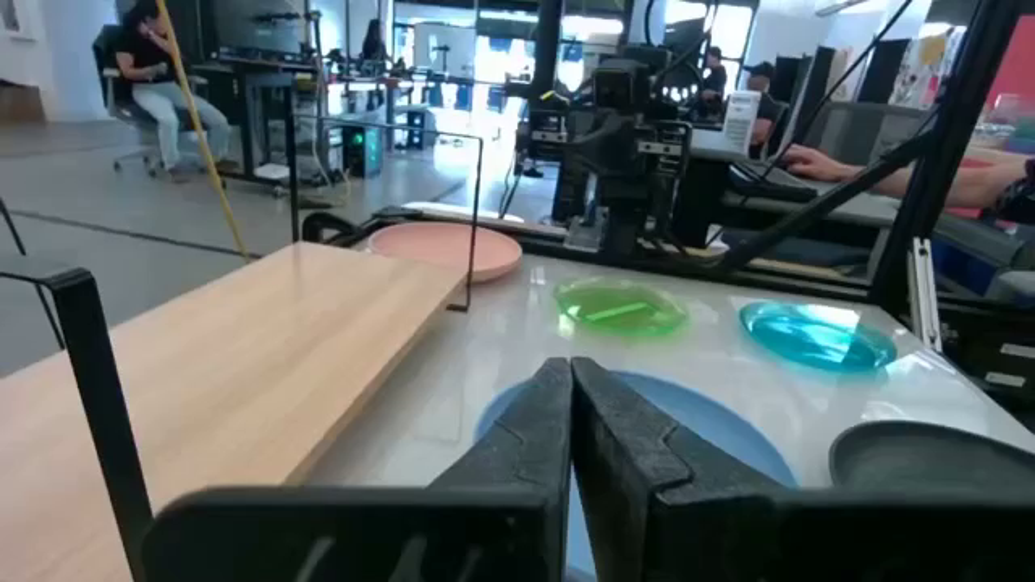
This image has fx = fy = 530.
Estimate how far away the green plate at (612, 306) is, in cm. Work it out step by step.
Actual span ≈ 14.9 cm
Opposite edges: (557, 300), (686, 315)
Apparent span = sqrt((686 - 557)^2 + (315 - 300)^2) = 130 px
Distance = focal length * actual span / apparent span = 530 * 14.9 / 130 = 60.7 cm
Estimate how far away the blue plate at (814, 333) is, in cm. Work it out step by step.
Actual span ≈ 16.4 cm
Opposite edges: (744, 327), (894, 347)
Apparent span = sqrt((894 - 744)^2 + (347 - 327)^2) = 151 px
Distance = focal length * actual span / apparent span = 530 * 16.4 / 151 = 57.6 cm
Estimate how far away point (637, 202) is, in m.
0.740
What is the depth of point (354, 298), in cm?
45.9
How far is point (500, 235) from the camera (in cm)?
74.3
